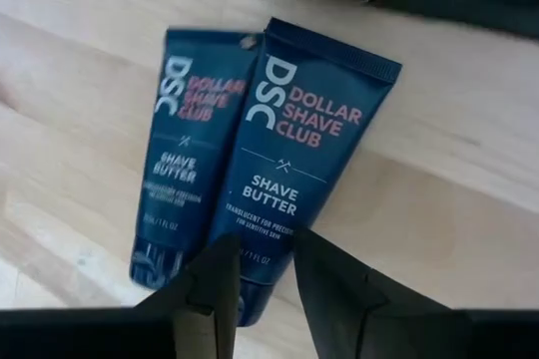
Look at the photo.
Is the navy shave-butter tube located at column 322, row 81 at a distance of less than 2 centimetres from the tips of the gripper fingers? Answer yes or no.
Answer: no
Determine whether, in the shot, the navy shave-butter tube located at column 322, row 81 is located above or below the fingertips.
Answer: above
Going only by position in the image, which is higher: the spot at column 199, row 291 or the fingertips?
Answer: the fingertips
